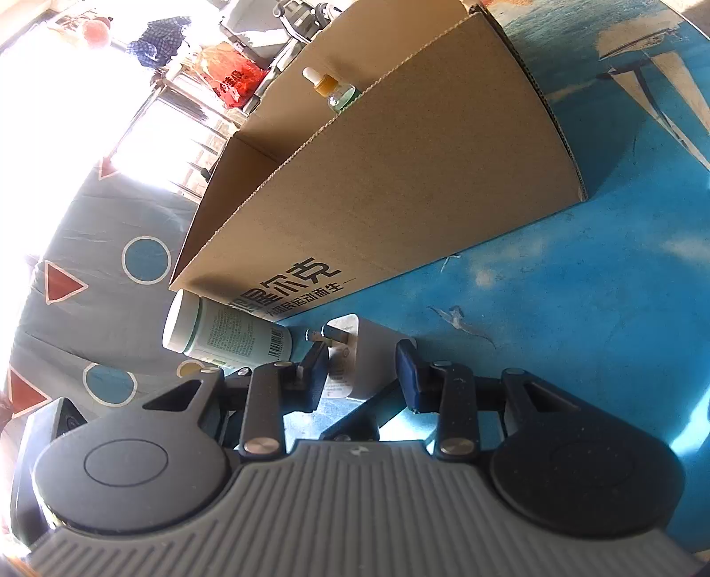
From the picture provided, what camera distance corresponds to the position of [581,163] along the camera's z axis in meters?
0.152

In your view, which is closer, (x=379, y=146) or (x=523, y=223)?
(x=379, y=146)

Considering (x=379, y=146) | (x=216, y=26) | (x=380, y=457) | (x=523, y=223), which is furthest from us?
(x=216, y=26)

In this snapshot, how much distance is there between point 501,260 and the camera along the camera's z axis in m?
0.174

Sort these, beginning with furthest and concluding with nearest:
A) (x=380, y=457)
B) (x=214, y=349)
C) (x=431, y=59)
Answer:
(x=214, y=349) → (x=431, y=59) → (x=380, y=457)

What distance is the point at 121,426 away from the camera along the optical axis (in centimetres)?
5.2

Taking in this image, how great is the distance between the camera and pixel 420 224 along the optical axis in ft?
0.567

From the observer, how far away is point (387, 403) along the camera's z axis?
131mm

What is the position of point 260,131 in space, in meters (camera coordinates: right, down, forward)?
(-0.124, -0.173, 0.377)

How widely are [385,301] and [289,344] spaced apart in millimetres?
116

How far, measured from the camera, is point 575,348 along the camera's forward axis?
0.411 ft

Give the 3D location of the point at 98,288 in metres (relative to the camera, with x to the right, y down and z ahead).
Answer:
(-1.060, 0.075, 1.040)

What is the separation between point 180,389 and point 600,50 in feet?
1.015

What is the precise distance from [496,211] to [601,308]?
7.2 centimetres

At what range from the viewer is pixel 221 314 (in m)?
0.257

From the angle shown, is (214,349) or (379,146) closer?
(379,146)

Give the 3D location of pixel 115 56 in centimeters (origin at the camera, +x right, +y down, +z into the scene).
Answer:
(-165.1, -144.0, 141.5)

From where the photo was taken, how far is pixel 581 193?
13.9 centimetres

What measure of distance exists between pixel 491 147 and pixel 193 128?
1964 millimetres

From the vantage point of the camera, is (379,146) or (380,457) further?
(379,146)

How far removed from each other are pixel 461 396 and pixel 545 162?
10.8 cm

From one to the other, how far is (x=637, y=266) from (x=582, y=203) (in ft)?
0.156

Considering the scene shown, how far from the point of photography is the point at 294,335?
30.3 cm
